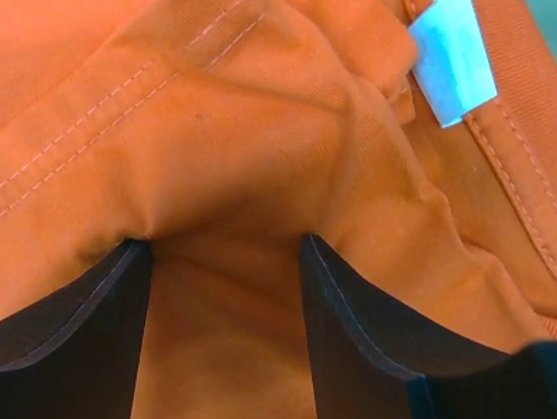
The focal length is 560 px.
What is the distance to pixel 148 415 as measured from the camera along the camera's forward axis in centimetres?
15.7

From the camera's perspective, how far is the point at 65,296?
9.9cm

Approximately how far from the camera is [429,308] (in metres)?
0.156

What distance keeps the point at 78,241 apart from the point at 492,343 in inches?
4.65

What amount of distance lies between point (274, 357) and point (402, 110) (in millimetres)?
79

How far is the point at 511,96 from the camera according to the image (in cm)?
15.2

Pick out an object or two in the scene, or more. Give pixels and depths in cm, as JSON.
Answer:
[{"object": "white label", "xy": [453, 57], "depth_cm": 14.3}]

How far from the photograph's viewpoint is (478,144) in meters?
0.157

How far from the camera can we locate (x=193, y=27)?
0.445 feet

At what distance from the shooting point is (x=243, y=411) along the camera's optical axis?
0.529 feet

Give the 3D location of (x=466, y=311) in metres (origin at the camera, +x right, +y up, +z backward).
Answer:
(0.051, -0.028, -0.157)

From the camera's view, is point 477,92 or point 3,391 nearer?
point 3,391

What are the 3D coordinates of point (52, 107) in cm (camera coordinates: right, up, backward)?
(-6.0, 2.7, -14.3)

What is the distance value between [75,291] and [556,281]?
132mm

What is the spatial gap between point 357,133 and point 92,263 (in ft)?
0.263

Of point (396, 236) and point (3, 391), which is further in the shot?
point (396, 236)

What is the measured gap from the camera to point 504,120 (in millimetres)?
153
